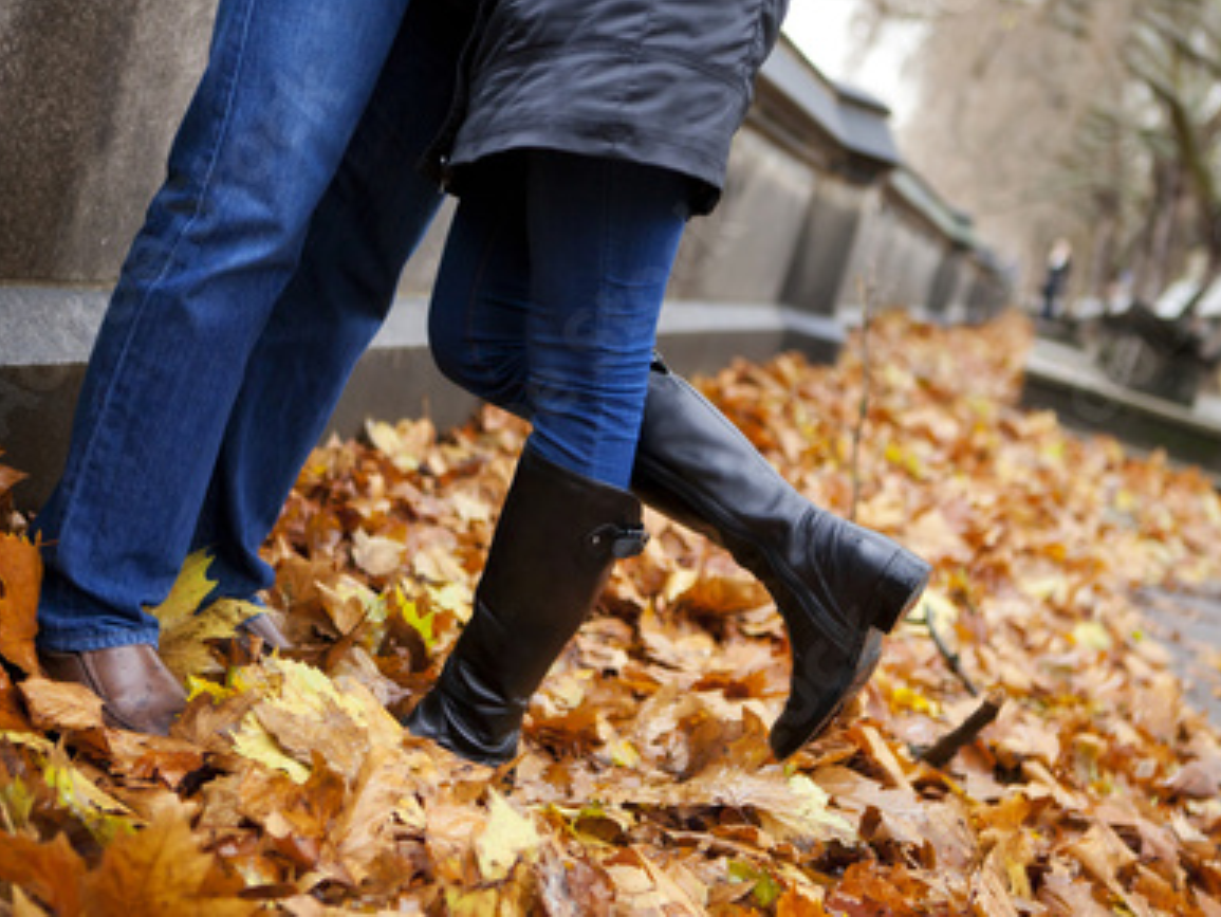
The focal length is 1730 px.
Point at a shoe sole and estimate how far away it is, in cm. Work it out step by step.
Pixel: (873, 636)
Edge pixels: (781, 759), (921, 560)
Size in the image = sqrt((921 - 781)**2 + (759 - 560)**2) = 243 px
Physical size ~ 26.0 cm
Distance = focal length * physical size / size in the image = 1730 * 26.0 / 243 = 185.1 cm
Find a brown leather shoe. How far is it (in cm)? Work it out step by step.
Pixel: (125, 683)
Edge pixels: (39, 652), (182, 709)
Size in the image = sqrt((182 - 39)**2 + (709 - 652)**2) = 154 px
Physical size ~ 14.9 cm
Distance = focal length * physical size / size in the image = 1730 * 14.9 / 154 = 167.4 cm
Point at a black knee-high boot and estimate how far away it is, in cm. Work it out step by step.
Pixel: (778, 550)
Edge pixels: (651, 376), (870, 674)
Size in the image = sqrt((870 - 651)**2 + (674 - 376)**2) = 370 px
Physical size ~ 40.3 cm
Distance = focal length * physical size / size in the image = 1730 * 40.3 / 370 = 188.4 cm
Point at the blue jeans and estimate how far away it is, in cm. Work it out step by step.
Pixel: (562, 299)
Edge pixels: (559, 464), (562, 153)
Size in the image = sqrt((562 - 559)**2 + (464 - 153)**2) = 311 px
Physical size ~ 31.4 cm
Distance = focal length * physical size / size in the image = 1730 * 31.4 / 311 = 174.7 cm
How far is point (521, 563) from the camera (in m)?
1.79
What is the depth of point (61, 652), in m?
1.66
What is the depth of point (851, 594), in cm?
186.5
